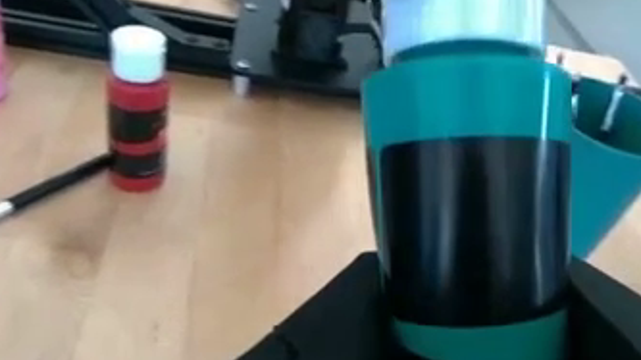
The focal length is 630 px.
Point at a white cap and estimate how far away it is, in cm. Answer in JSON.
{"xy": [137, 43], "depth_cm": 33.7}
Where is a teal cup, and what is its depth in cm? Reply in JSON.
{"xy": [620, 156], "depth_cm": 34.3}
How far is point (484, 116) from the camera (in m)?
0.086
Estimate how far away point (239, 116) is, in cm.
47.8
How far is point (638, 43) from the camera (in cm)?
335.3
